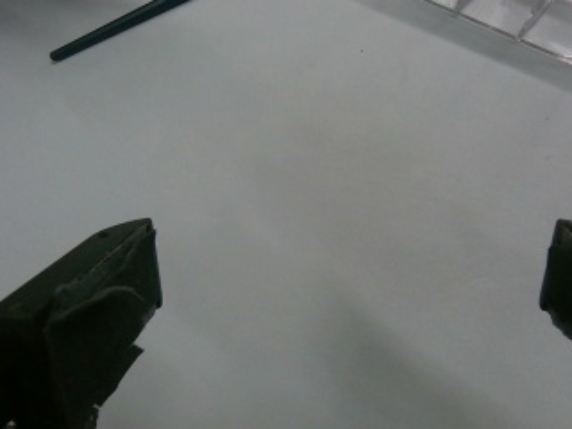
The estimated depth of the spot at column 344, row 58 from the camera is 9 in.
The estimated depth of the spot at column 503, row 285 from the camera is 6 in.
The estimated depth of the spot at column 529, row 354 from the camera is 5 in.
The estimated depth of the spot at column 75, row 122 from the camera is 8 in.
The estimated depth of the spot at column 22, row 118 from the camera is 8 in.
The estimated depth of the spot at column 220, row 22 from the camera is 10 in.
